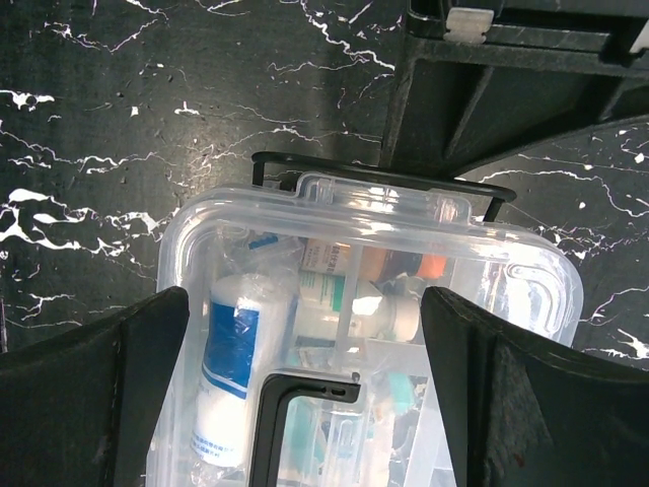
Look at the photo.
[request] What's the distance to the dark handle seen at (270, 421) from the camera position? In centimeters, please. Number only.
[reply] 16.1
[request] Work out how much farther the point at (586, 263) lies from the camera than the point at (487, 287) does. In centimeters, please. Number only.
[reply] 13.8
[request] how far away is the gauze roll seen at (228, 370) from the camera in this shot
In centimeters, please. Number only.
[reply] 15.7
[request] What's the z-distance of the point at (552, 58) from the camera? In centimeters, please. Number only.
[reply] 10.1
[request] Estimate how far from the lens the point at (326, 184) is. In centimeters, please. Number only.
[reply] 14.4
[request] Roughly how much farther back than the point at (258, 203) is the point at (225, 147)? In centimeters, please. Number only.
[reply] 12.2
